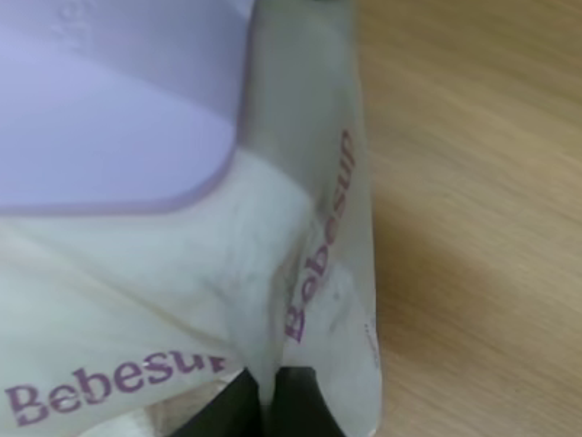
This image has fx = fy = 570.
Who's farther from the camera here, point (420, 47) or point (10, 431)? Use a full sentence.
Of point (420, 47) and point (10, 431), the one with the larger depth is point (420, 47).
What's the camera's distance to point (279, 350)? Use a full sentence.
From the look of it, point (279, 350) is 0.11 m from the camera.
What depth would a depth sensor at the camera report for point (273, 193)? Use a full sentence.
In this image, the depth of point (273, 193) is roughly 0.11 m.
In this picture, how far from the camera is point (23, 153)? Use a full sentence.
In camera coordinates, point (23, 153) has a depth of 0.11 m.
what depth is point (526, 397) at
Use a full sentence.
The z-distance from the camera to point (526, 397) is 0.16 m.
